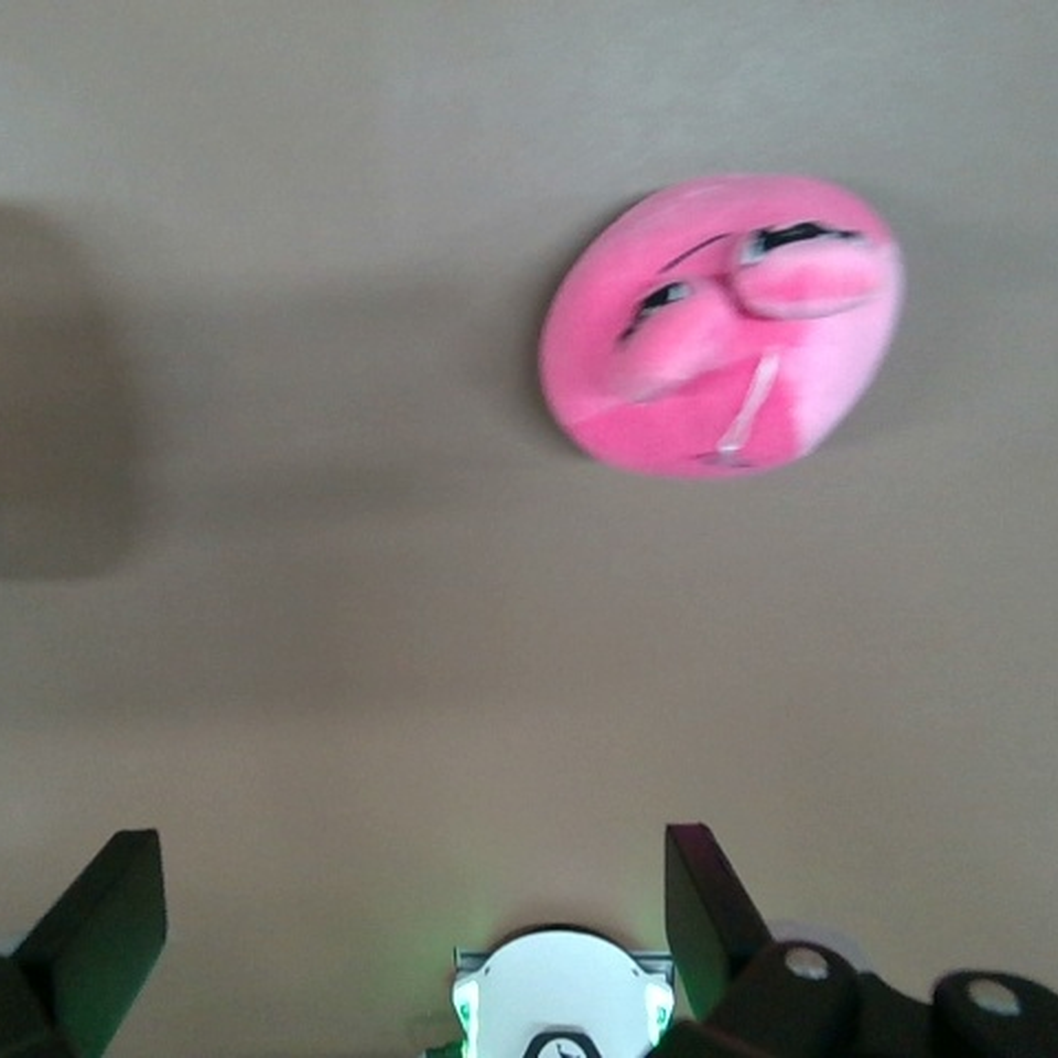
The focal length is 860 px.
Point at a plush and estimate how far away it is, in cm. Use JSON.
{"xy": [719, 329], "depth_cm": 34.6}
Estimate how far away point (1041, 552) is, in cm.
56.2
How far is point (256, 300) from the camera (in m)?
0.535
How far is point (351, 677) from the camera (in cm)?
63.7
